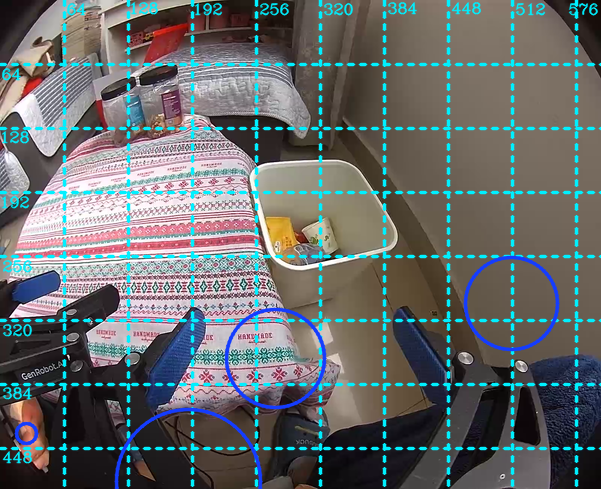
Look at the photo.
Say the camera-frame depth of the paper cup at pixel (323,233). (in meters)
0.539
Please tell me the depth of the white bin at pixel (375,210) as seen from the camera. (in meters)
0.420
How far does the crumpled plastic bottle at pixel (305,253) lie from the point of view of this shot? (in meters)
0.452
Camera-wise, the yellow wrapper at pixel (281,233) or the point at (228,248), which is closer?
point at (228,248)
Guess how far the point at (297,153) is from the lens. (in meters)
0.882
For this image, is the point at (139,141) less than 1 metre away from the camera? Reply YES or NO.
YES
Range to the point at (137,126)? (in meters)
0.402
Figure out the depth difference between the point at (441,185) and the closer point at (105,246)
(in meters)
0.266
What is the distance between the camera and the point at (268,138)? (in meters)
0.639
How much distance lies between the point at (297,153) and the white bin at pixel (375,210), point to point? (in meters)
0.575
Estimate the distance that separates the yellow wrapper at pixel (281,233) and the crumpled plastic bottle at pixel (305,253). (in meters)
0.079
